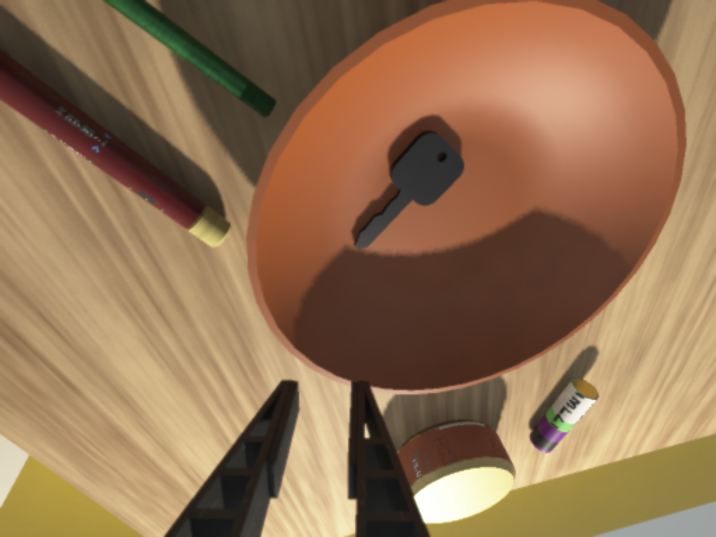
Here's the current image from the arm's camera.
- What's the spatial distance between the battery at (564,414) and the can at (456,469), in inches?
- Estimated: 3.5 in.
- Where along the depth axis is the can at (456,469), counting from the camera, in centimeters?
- Maybe 24.1 cm.
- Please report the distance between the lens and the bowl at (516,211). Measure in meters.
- Its depth is about 0.170 m.
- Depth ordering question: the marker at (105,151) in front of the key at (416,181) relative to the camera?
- Yep
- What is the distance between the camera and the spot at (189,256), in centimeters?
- 15.8 cm.
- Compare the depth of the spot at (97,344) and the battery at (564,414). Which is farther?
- That's the battery at (564,414).
